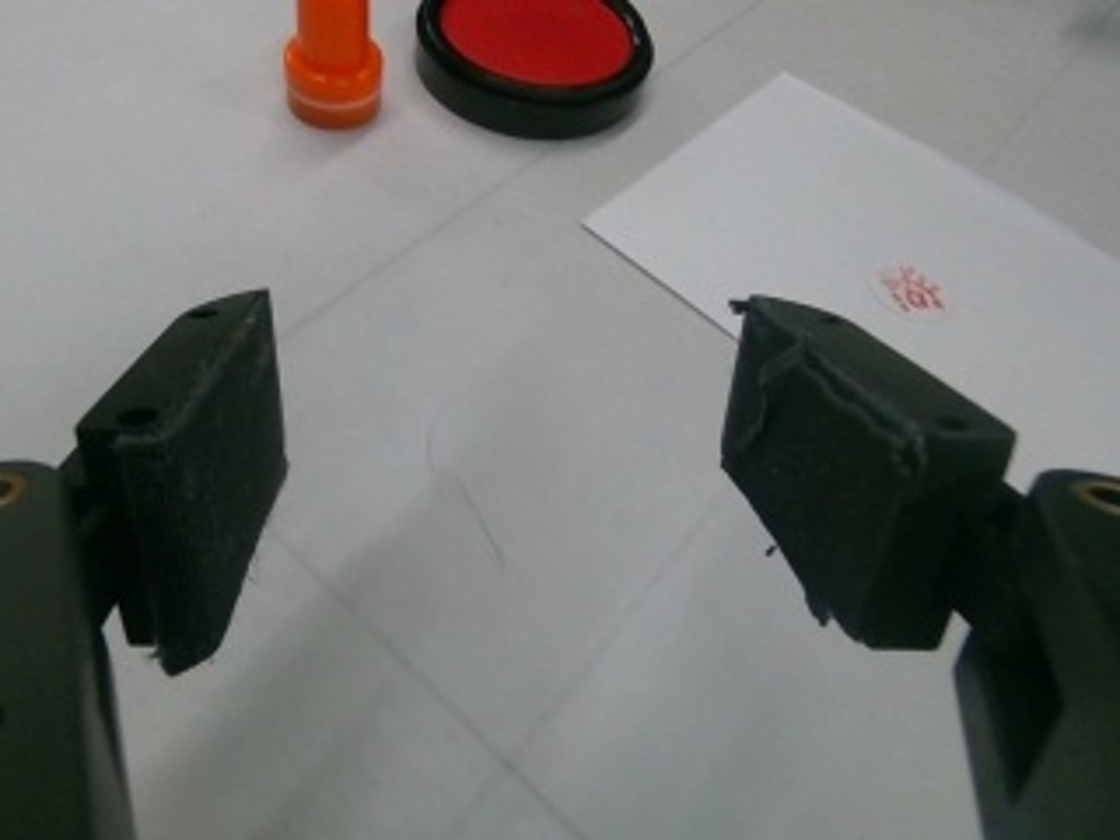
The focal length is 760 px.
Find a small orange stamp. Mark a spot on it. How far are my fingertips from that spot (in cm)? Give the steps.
Where the fingertips would meet: at (488, 387), depth ~ 10.8 cm
Small orange stamp: at (334, 64), depth ~ 19.3 cm
Ahead = object depth - fingertip depth = 19.3 - 10.8 = 8.5 cm
Right of the fingertips ~ -3.6 cm
Down from the fingertips ~ -8.6 cm
Distance = sqrt(ahead**2 + right**2 + down**2) = sqrt(8.5**2 + (-3.6)**2 + (-8.6)**2) = 12.6 cm
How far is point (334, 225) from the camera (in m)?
0.184
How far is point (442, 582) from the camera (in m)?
0.140
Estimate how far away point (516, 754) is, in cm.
12.6
